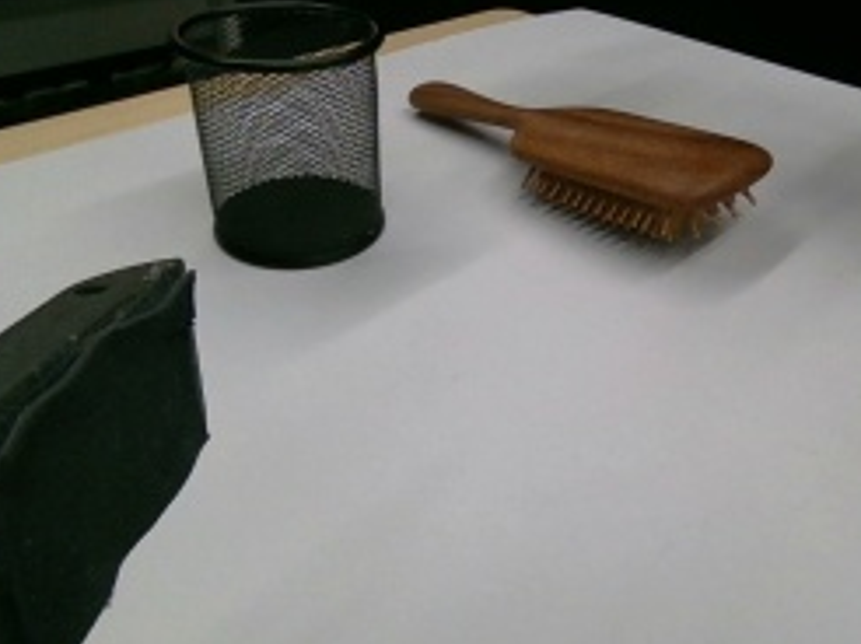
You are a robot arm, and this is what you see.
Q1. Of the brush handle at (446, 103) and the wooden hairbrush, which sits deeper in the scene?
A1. brush handle

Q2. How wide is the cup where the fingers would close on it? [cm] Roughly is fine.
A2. 7

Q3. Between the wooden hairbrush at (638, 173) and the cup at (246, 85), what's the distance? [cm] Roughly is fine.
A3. 18

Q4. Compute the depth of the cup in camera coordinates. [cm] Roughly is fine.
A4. 30

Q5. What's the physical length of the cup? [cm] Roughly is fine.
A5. 13

